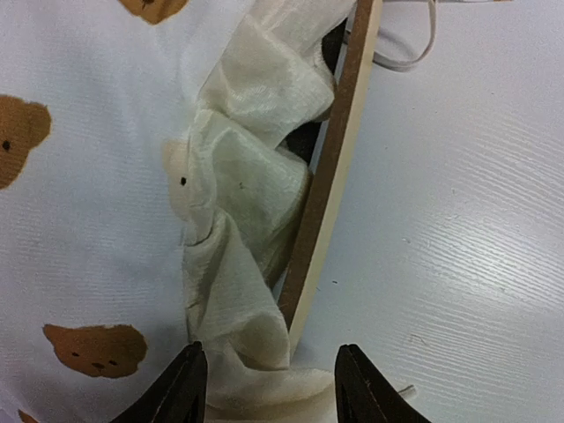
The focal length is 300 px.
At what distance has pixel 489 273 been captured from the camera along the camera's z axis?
0.609 feet

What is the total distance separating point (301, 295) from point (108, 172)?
94mm

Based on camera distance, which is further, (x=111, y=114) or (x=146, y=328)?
(x=146, y=328)

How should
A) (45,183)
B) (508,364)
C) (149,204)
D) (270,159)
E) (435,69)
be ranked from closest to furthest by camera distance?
1. (45,183)
2. (149,204)
3. (270,159)
4. (508,364)
5. (435,69)

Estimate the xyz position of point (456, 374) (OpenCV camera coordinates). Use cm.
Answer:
(14.3, 13.1, 18.0)

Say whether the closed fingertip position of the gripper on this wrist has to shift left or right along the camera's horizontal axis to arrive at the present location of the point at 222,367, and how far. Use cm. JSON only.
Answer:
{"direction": "left", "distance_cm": 2.0}

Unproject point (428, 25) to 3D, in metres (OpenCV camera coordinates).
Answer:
(0.150, -0.174, 0.227)

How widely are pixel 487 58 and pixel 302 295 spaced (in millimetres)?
269

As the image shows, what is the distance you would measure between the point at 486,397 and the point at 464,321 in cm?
7.6

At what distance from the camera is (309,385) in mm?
120

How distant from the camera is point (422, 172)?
21.4cm

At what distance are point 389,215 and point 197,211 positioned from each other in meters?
0.156

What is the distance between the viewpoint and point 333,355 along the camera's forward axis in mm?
211

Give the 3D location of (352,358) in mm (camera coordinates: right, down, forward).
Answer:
(24, 46, 81)

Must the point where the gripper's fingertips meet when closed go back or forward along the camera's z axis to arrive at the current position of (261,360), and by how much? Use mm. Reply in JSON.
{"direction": "forward", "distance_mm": 21}

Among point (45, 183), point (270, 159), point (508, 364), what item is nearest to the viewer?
point (45, 183)

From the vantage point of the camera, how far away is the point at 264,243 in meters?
0.140

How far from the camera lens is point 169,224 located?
0.354 feet

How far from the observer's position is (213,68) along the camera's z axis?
0.336 feet

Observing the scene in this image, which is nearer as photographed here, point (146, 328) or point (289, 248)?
point (146, 328)

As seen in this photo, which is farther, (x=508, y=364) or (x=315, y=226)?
(x=508, y=364)

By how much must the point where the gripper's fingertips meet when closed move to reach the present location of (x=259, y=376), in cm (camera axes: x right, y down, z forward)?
(-0.6, 1.9, 1.9)

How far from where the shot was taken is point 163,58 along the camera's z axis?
88 mm

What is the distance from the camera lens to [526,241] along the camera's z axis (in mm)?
179

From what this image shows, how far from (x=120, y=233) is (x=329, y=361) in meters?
0.188

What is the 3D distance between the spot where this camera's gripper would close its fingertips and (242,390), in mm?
34

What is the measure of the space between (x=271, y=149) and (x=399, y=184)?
134 mm
